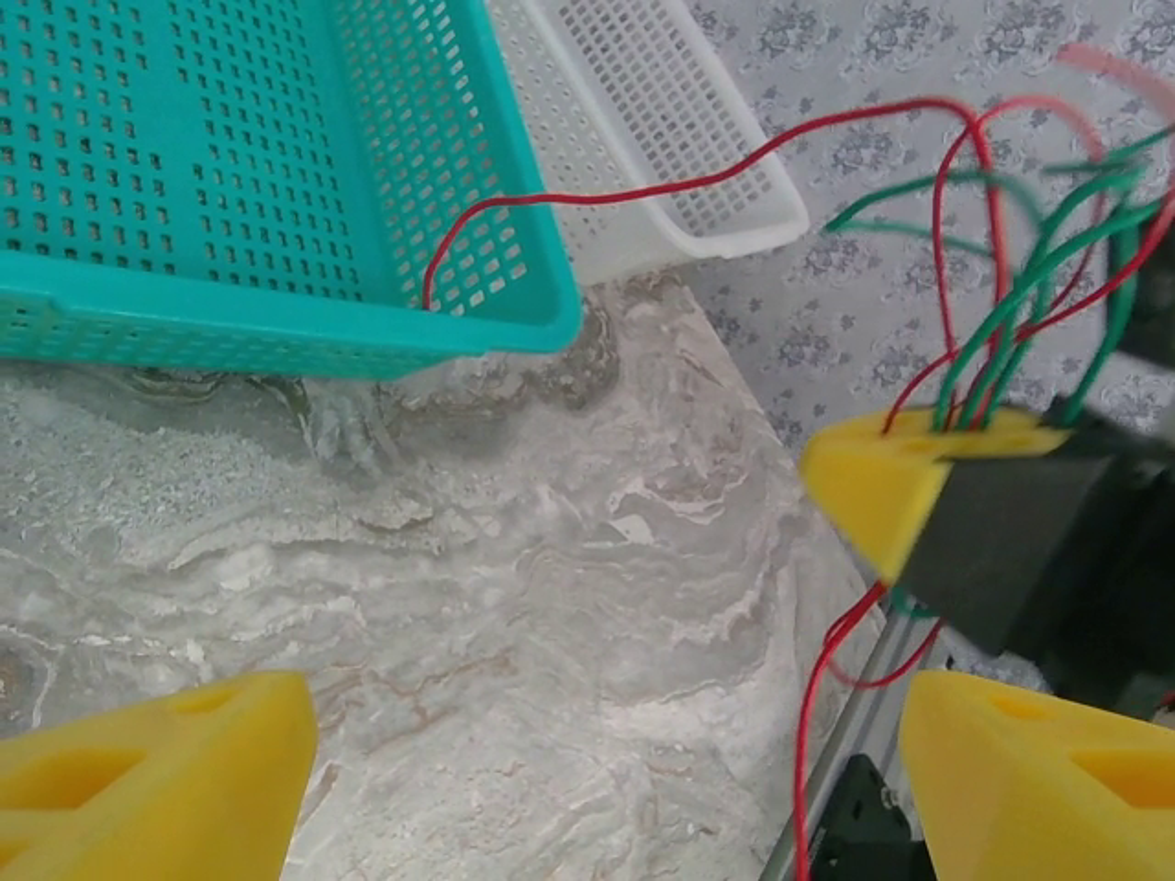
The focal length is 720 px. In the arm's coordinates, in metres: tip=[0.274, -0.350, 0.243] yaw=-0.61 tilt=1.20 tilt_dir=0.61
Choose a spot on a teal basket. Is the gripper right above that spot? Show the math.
Teal basket: at (221, 166)
Going straight down, the gripper lands at: (153, 853)
Gap right in the image ≈ -0.071 m, after correcting for the viewing angle (in raw pixels, the point is right of the landing spot)
Gap up in the image ≈ 0.292 m
Image right, in the arm's axes = (cos(yaw), sin(yaw)) = (cos(-0.61), sin(-0.61)) = (0.820, -0.573)
Image up, in the arm's axes = (-sin(yaw), cos(yaw)) = (0.573, 0.820)
Move = gap right * image right + gap up * image up = -0.071 * (0.820, -0.573) + 0.292 * (0.573, 0.820) = (0.109, 0.280) m
New position = tip + move = (0.274, -0.350) + (0.109, 0.280) = (0.383, -0.070) m
Distance to move = sqrt(0.109^2 + 0.280^2) = 0.300 m
Lined up (within 0.02 m)? 0.300 >= 0.02, so no
